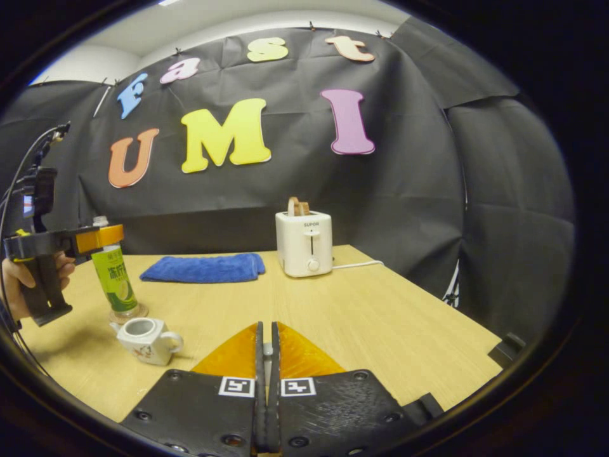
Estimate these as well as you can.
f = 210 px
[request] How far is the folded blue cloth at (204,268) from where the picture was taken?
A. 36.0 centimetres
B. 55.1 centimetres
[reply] B.
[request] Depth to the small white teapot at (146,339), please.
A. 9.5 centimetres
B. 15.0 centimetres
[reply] B.
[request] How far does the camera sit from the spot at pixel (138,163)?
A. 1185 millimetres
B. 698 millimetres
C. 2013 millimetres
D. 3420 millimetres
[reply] B.
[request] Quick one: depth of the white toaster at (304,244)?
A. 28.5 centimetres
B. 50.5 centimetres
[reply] B.
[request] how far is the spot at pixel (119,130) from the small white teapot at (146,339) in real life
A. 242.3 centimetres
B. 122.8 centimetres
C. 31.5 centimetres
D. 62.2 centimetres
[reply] B.
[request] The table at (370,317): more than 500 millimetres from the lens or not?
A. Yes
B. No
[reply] B.
